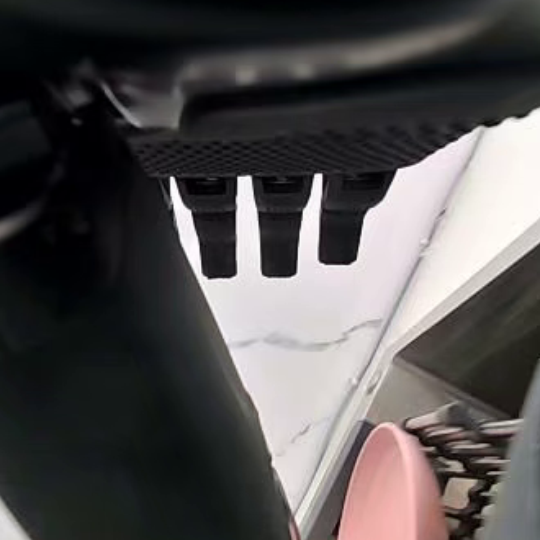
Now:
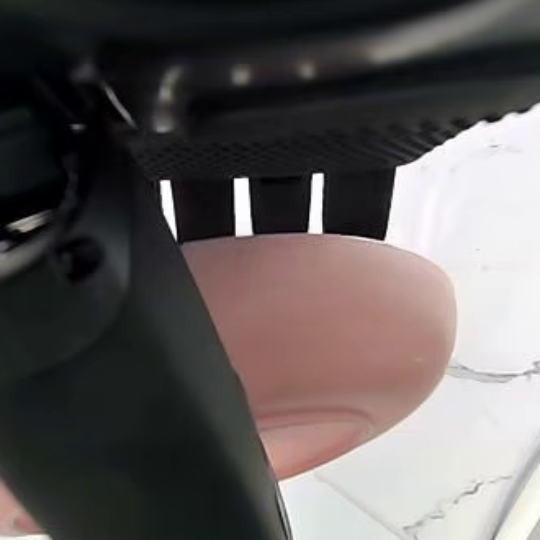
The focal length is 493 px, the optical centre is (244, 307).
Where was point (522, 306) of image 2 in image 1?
[335, 291]
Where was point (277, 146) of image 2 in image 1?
on the gripper
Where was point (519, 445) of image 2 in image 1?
[335, 395]
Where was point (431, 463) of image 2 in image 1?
[273, 416]
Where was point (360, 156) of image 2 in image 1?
on the gripper
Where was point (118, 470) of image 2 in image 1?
on the gripper
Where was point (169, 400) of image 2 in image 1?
on the gripper
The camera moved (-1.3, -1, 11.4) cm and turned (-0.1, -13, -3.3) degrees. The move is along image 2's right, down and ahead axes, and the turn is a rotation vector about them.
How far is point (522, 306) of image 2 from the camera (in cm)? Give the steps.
In image 1: (335, 291)
Lens distortion: small
Without the rotation = (335, 291) rotated by (0.1, 13, 3.3) degrees = (459, 298)
Parallax in x = 459 − 522 = -63 px
Pixels from centre = 459 − 244 = 215 px
Depth = (focal length × move right − pixels from centre × move ahead) / parallax = (493 × (-1.3) − 215 × 11.4) / (-63) = (-640.9 − 2451) / (-63) = -3091.9 / (-63) = 49.1 cm
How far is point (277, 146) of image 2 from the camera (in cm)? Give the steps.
In image 1: it moves with the camera, so can't triangulate
Depth ≈ 7.5 cm
